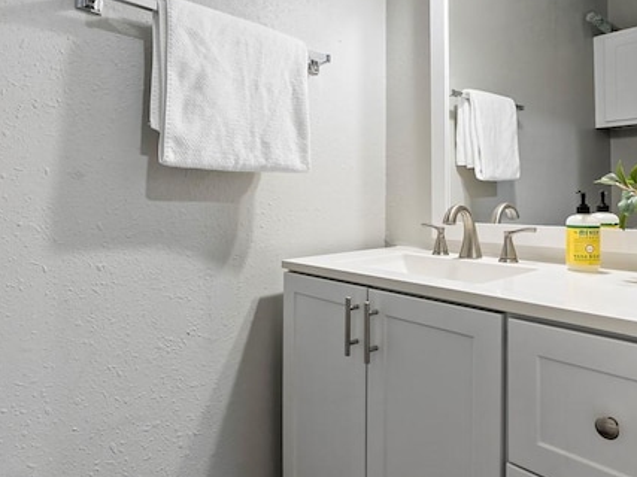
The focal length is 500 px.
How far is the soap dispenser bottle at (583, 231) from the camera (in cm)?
109.5
